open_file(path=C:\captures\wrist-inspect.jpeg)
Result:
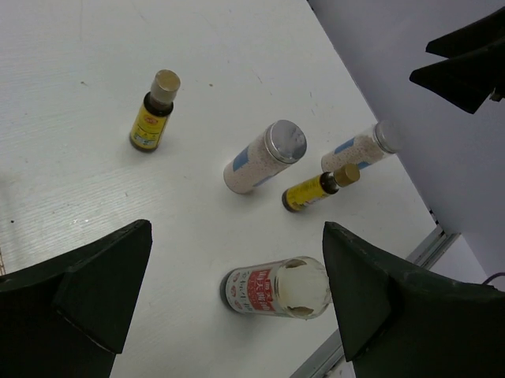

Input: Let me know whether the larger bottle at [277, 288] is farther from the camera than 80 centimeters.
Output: No.
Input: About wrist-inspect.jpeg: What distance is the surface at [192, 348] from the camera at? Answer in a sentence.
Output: The picture puts the surface at [192, 348] at a depth of 41.4 centimeters.
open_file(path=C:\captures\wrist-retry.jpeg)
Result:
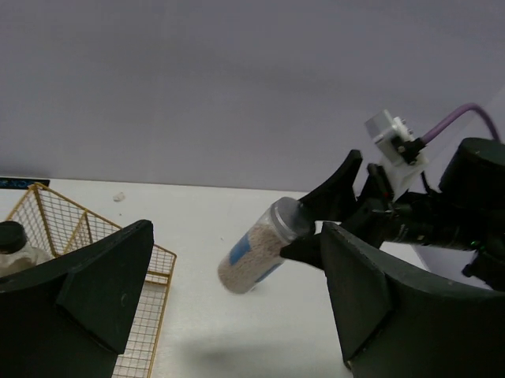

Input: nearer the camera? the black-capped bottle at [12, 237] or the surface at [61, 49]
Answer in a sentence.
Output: Depth-wise, of the black-capped bottle at [12, 237] and the surface at [61, 49], the nearer is the black-capped bottle at [12, 237].
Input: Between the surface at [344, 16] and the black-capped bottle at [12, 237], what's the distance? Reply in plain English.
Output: Straight-line distance, the surface at [344, 16] to the black-capped bottle at [12, 237]: 61.7 centimeters.
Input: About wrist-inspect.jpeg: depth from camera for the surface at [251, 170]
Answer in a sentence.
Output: Looking through the camera, the surface at [251, 170] is about 44.2 centimeters away.
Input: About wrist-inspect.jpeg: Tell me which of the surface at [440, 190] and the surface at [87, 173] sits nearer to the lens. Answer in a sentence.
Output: From the camera's viewpoint, the closer of the surface at [440, 190] and the surface at [87, 173] is the surface at [87, 173].
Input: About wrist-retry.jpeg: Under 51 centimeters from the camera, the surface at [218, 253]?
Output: No.
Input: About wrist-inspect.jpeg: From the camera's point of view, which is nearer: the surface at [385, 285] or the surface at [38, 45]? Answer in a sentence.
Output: Of the surface at [385, 285] and the surface at [38, 45], the lower depth value goes to the surface at [385, 285].
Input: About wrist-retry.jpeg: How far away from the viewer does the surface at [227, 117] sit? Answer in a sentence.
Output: The distance between the lens and the surface at [227, 117] is 68.7 centimeters.
